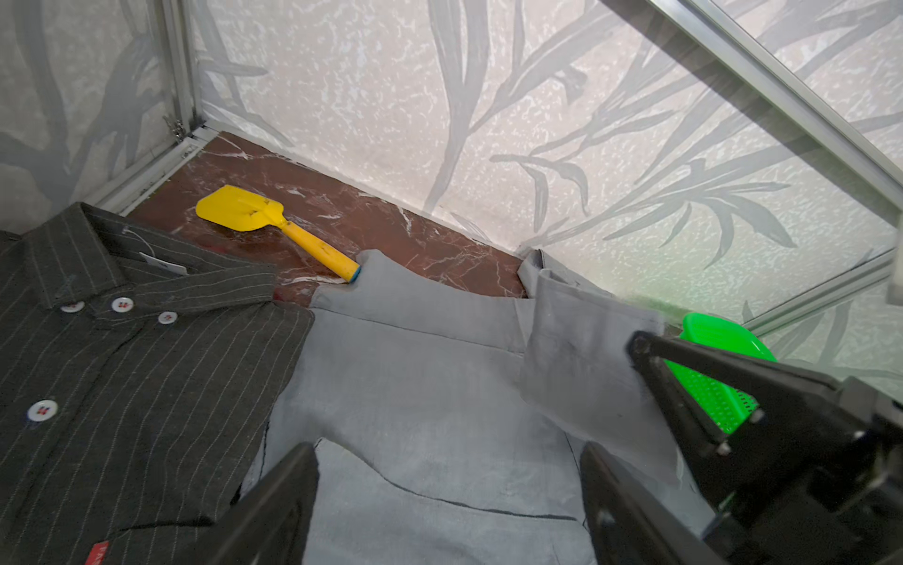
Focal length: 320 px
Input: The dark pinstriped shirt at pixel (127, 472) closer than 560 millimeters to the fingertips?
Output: yes
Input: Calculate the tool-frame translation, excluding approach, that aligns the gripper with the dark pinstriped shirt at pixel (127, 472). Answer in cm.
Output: 20.1 centimeters left, then 10.1 centimeters down.
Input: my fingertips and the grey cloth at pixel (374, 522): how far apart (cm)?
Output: Approximately 23.4 centimeters.
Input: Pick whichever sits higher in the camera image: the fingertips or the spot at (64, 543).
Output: The fingertips.
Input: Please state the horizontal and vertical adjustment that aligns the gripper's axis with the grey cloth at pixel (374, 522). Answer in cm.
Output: 6.2 centimeters left, then 20.5 centimeters down.
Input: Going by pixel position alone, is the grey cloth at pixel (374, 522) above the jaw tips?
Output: No.
